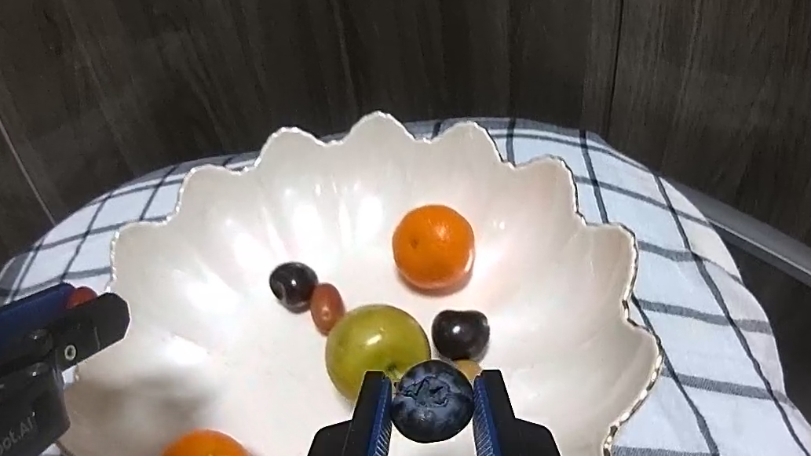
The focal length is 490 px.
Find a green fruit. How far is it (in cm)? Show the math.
Pixel: (374, 338)
Endpoints: (330, 378), (412, 317)
Apparent size = √((412 − 330)² + (378 − 317)²) = 102 px
Physical size ≈ 4.5 cm
Distance from the camera = focal length × physical size ÷ apparent size = 490 × 4.5 ÷ 102 = 21.6 cm
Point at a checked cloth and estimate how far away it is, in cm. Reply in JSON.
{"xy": [718, 427], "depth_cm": 19.6}
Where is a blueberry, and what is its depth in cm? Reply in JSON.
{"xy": [434, 402], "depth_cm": 11.6}
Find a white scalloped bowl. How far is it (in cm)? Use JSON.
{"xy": [208, 352], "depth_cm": 25.5}
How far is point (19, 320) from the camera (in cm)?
13.2
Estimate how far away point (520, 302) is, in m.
0.255
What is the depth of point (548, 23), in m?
0.404
